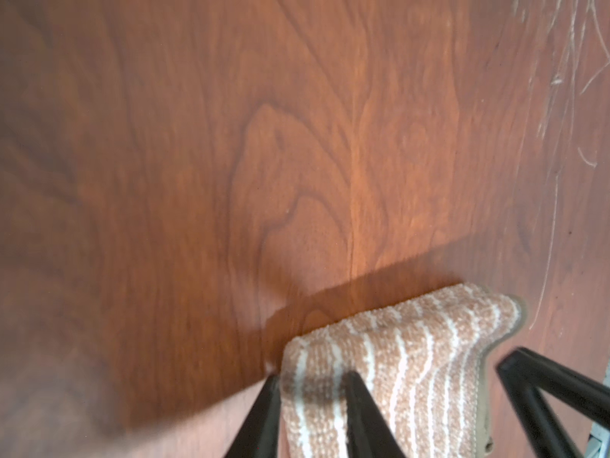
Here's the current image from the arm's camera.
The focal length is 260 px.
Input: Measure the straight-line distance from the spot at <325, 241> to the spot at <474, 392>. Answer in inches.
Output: 5.5 in
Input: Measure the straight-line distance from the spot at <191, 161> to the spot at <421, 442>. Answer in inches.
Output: 7.0 in
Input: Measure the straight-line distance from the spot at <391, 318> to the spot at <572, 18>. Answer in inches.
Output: 8.3 in
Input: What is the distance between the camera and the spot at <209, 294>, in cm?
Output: 9.0 cm
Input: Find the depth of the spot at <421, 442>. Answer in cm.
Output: 14.0 cm
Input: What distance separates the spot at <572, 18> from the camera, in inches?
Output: 6.1 in
